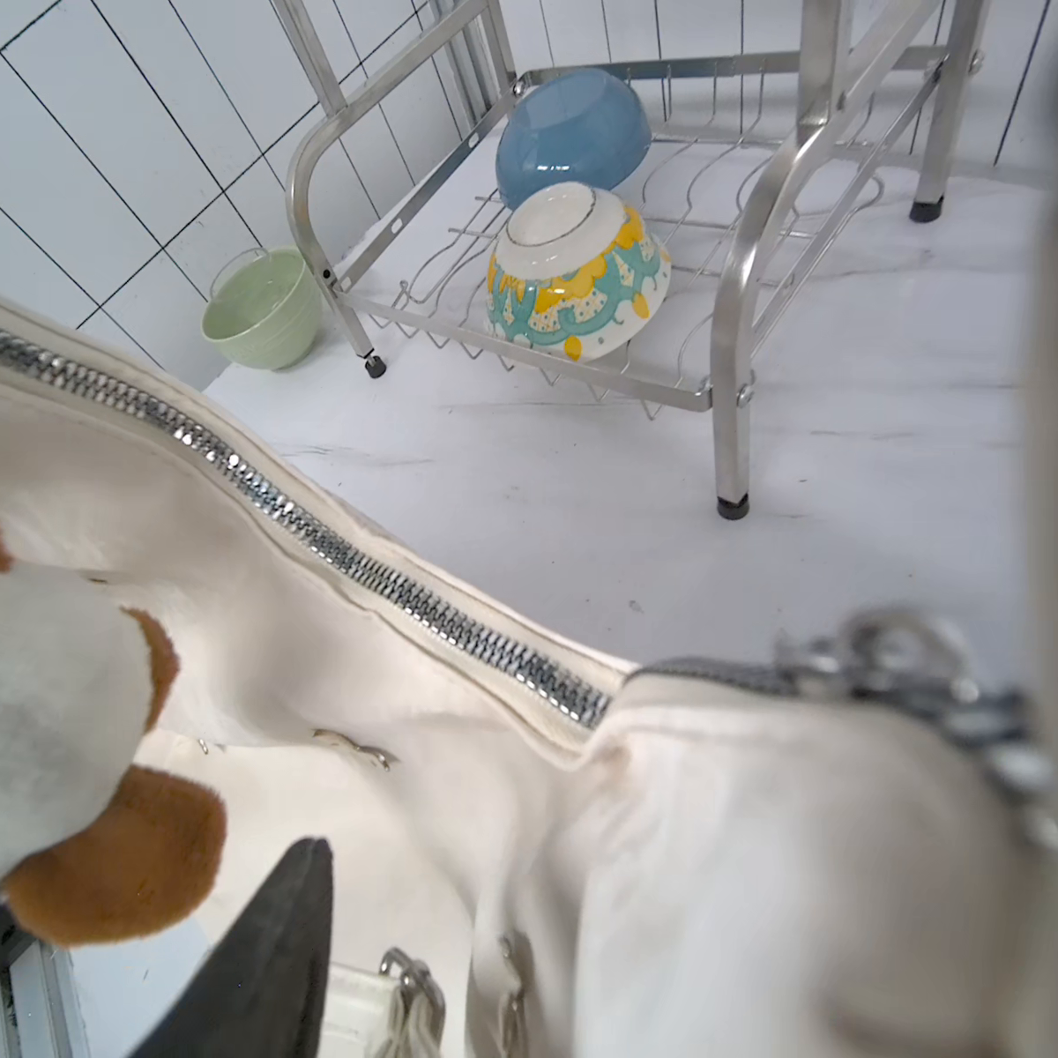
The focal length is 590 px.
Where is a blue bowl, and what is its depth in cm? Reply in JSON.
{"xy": [574, 134], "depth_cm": 39.7}
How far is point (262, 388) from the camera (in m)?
0.571
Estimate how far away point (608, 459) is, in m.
0.370
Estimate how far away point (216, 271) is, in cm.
62.5
